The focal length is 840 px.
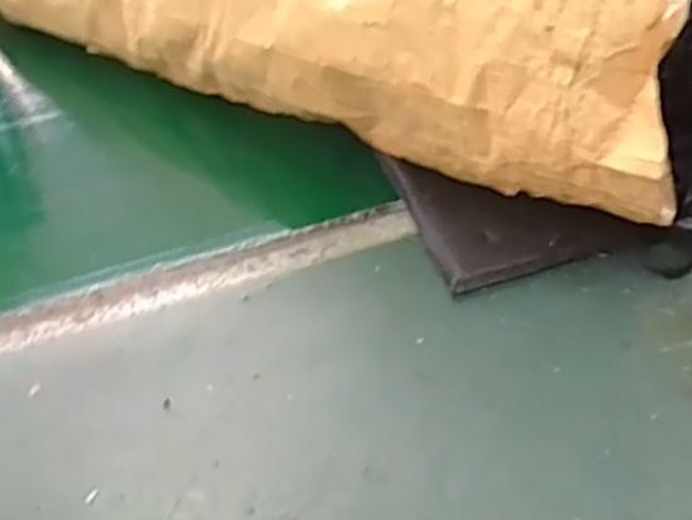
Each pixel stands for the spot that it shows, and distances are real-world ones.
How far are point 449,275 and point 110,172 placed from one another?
448 millimetres

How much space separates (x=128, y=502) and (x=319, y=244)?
0.793 ft

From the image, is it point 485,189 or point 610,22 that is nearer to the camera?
point 610,22

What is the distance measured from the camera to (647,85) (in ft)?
1.64

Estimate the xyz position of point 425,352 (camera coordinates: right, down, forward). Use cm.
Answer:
(5.6, 6.4, 58.6)

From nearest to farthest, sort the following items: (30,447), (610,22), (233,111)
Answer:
(610,22) → (30,447) → (233,111)

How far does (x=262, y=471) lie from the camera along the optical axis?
1.763ft

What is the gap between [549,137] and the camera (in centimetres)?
53.8

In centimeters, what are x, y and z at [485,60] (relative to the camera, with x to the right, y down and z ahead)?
(9.2, -13.2, 54.7)

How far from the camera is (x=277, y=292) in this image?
2.094 feet

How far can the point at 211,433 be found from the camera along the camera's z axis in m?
0.56

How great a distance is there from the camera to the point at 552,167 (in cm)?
55.5

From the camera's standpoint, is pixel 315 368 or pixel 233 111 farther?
pixel 233 111

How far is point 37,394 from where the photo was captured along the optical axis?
597 mm

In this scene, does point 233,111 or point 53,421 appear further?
point 233,111

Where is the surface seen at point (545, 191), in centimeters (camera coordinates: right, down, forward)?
(14.4, -4.9, 59.9)

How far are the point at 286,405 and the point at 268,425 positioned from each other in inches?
0.75

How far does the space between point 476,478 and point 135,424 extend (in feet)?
0.75

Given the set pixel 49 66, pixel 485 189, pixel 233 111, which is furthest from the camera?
pixel 49 66

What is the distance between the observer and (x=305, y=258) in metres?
0.66

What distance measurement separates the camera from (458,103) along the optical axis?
0.57 meters

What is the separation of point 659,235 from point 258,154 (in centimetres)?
40.5

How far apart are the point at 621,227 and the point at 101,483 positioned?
1.344 ft
